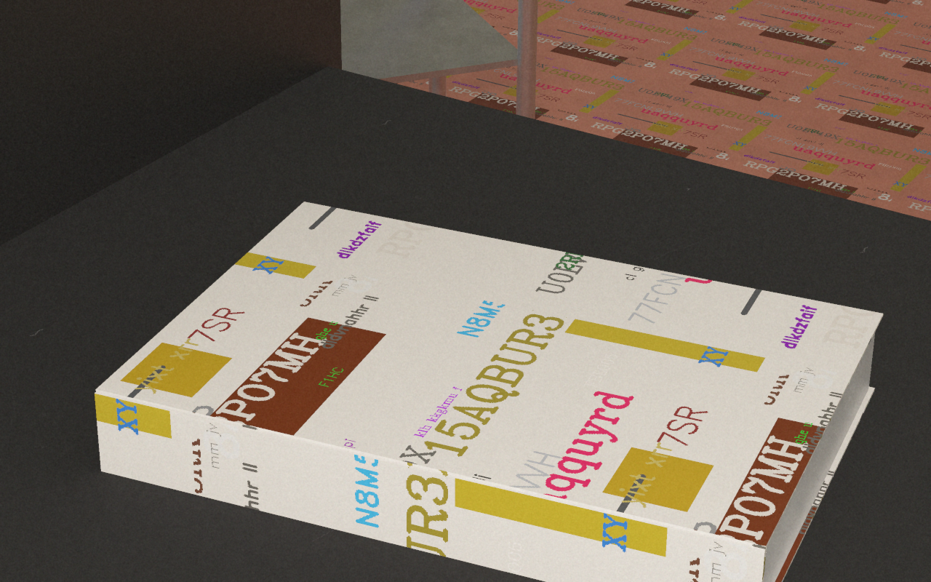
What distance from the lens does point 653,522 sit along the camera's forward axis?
0.68 meters

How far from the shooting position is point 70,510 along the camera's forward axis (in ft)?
2.44

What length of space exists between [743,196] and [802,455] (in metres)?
0.27

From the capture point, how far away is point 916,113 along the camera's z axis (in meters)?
2.96

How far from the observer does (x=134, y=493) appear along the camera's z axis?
754 millimetres

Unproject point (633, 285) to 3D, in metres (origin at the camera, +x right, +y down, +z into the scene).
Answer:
(0.065, -0.002, 0.823)

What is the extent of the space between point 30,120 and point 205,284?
4.24 inches

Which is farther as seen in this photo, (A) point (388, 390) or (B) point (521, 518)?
(A) point (388, 390)

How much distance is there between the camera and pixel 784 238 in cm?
93.4

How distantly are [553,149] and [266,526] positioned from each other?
0.33 meters

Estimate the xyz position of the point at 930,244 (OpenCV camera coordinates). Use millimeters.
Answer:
(202, -20, 931)

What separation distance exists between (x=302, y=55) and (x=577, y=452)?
419 millimetres

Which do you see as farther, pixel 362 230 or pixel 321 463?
pixel 362 230

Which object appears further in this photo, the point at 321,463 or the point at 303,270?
the point at 303,270

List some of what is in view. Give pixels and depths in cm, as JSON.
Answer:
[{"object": "book", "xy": [499, 402], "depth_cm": 74.6}]

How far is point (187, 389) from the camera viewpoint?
2.467 ft

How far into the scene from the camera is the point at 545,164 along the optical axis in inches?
39.37

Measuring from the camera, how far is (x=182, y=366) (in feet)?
2.51
